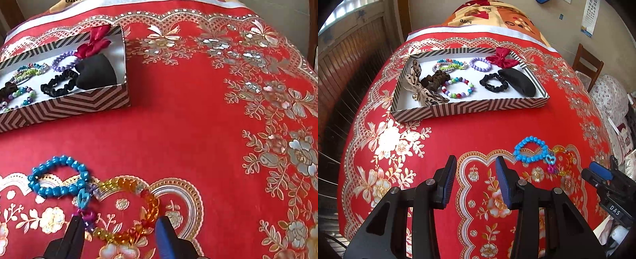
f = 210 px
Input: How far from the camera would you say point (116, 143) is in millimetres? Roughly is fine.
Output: about 227mm
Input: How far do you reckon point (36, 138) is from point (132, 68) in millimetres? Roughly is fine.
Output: about 185mm
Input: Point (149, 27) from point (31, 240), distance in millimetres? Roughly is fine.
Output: about 450mm
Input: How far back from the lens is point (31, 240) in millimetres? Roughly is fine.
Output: about 152mm
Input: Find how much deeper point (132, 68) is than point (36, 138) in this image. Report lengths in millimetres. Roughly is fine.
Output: about 92mm
